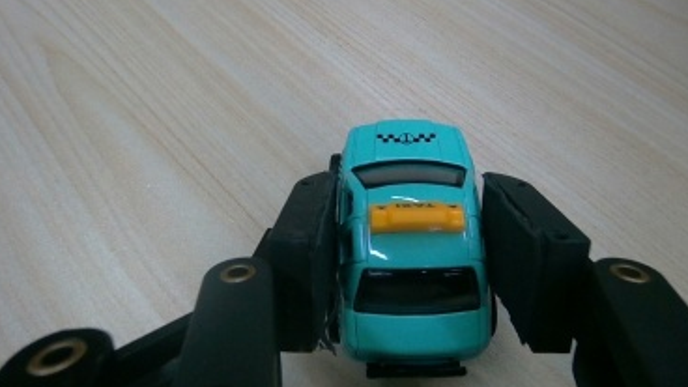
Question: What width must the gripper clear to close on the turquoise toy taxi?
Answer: Roughly 0.029 m

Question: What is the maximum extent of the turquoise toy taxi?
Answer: Roughly 0.055 m

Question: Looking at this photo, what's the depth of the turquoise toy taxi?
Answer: Roughly 0.079 m

